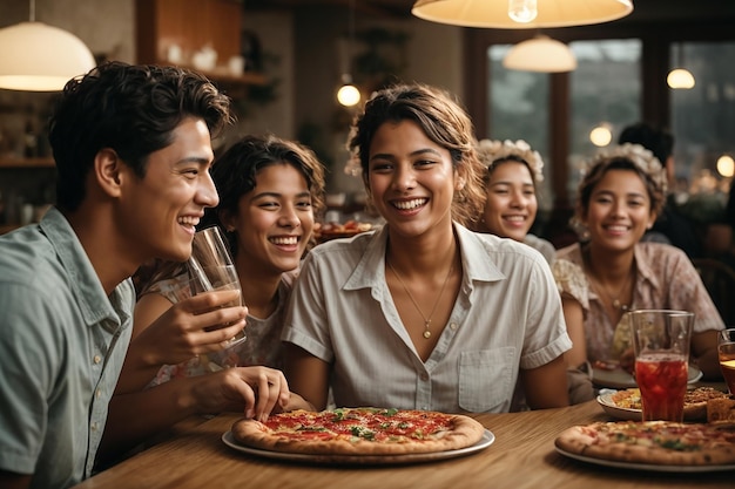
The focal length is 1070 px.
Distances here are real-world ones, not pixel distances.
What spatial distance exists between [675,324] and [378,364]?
2.92ft

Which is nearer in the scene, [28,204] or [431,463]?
[431,463]

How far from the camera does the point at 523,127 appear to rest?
10766 millimetres

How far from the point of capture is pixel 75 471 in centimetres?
197

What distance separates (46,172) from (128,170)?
5546mm

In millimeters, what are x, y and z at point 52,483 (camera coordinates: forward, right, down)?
(1923, -568, 432)

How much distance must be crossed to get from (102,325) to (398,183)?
965 millimetres

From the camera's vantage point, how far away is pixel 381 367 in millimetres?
2662

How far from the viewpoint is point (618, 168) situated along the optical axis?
4.00 m

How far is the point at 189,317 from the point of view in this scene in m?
2.06

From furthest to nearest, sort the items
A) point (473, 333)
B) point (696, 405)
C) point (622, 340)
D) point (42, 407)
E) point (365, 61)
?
point (365, 61) → point (622, 340) → point (473, 333) → point (696, 405) → point (42, 407)

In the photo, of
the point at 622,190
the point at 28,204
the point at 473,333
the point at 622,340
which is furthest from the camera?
the point at 28,204

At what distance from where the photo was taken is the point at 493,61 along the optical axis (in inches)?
425

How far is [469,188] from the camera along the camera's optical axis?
299 cm

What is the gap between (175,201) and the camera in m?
2.02

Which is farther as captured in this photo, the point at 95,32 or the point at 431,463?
the point at 95,32

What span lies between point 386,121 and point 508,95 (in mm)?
8253

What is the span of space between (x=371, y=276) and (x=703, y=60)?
339 inches

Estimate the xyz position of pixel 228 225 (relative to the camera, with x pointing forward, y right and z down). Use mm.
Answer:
(3053, -398, -54)

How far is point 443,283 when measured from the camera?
2777mm

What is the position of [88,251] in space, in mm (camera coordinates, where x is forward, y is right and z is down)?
(2000, -523, 13)

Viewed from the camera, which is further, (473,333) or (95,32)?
(95,32)

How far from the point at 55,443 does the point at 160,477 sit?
0.22 metres
